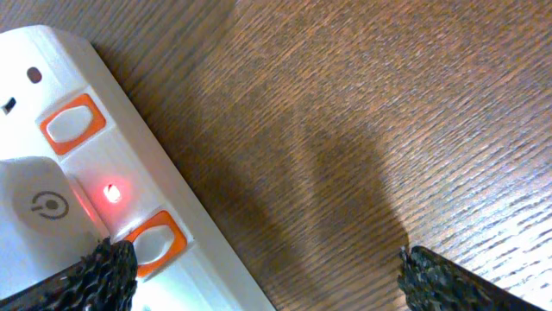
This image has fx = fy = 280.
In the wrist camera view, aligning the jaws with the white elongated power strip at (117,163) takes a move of 5.6 centimetres left and 2.6 centimetres up.
